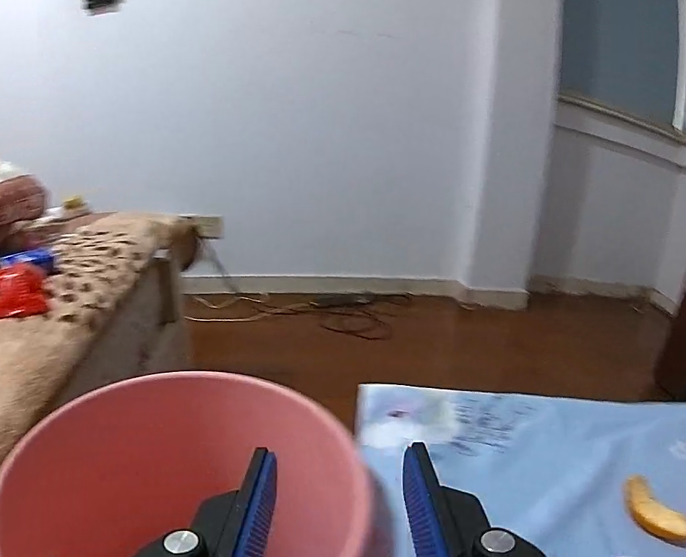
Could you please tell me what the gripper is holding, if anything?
Nothing
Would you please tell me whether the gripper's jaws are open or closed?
The gripper's jaws are open.
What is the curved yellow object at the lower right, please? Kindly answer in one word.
Banana
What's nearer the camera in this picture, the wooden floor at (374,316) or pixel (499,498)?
Pixel (499,498)
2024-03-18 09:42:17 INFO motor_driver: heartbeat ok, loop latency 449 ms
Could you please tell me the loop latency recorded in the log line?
449 ms
